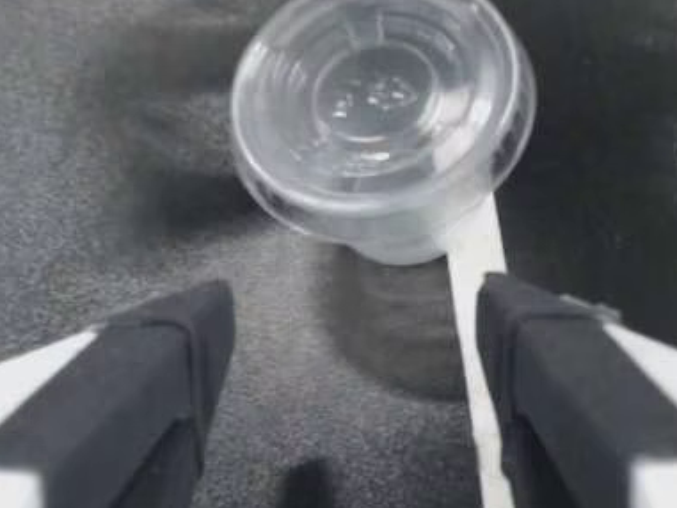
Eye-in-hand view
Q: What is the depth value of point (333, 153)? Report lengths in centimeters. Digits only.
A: 16.1
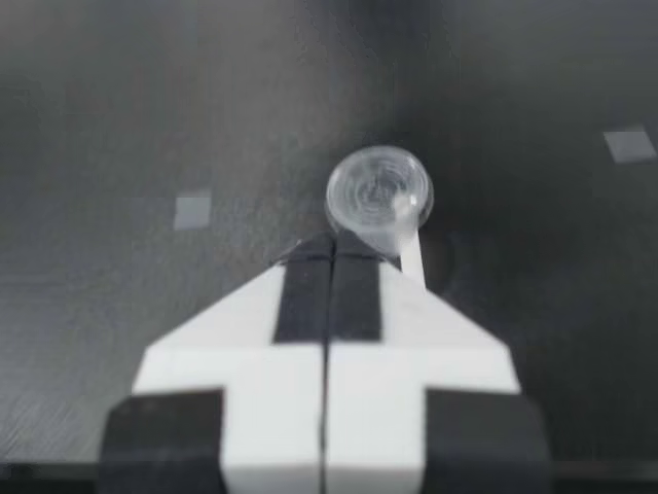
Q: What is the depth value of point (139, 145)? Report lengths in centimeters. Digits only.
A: 37.0
